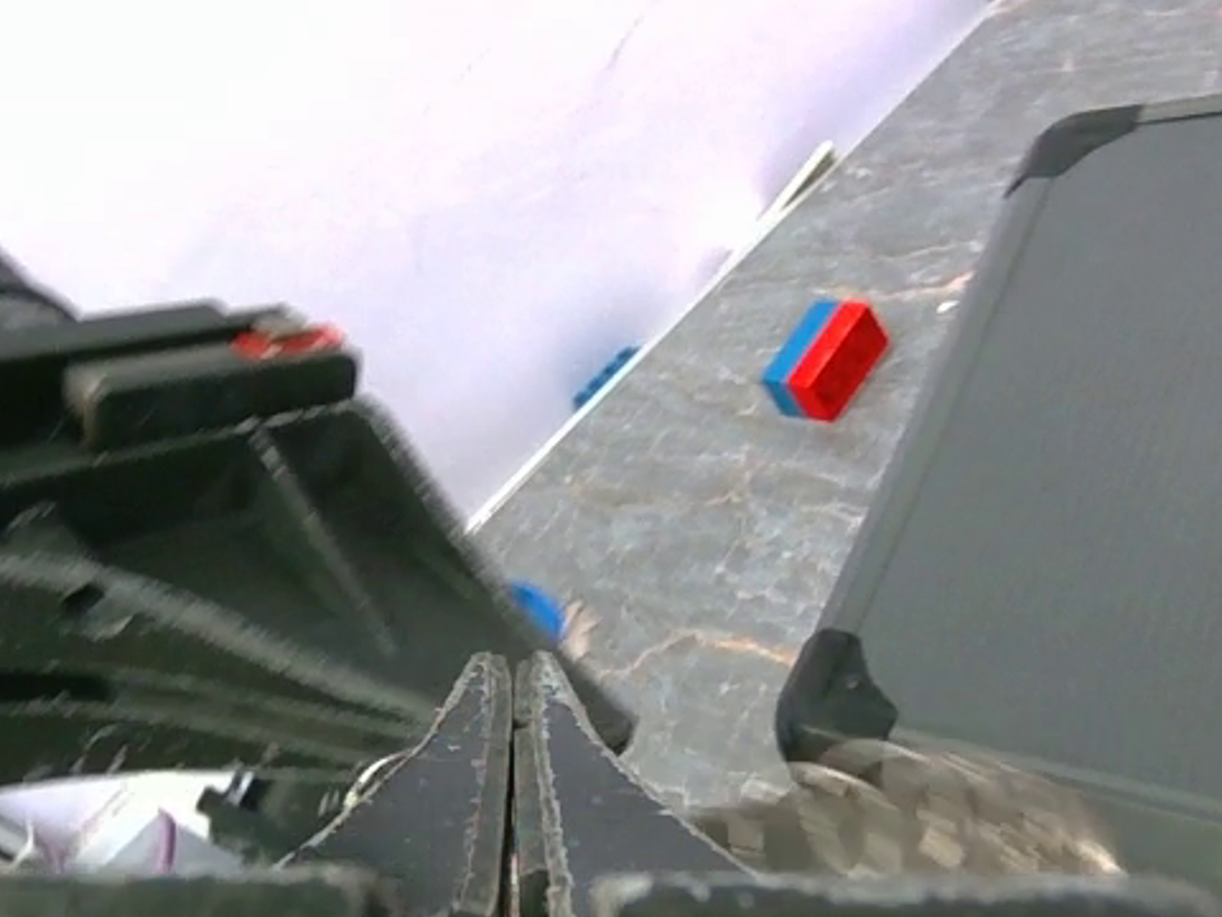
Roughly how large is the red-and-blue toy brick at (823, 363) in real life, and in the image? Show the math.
Actual size ≈ 7.4 cm
Opposite edges: (789, 413), (866, 303)
Size in pixels = √((866 - 789)² + (413 - 303)²) = 134 px
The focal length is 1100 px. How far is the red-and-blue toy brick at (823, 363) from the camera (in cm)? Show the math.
Depth = focal length · actual size / size in pixels = 1100 · 7.4 / 134 = 60.7 cm
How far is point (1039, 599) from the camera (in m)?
0.359
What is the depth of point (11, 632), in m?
0.155
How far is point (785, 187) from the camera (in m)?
0.861
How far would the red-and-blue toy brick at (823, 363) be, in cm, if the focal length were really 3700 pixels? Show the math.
Depth = focal length · actual size / size in pixels = 3700 · 7.4 / 134 = 204.3 cm
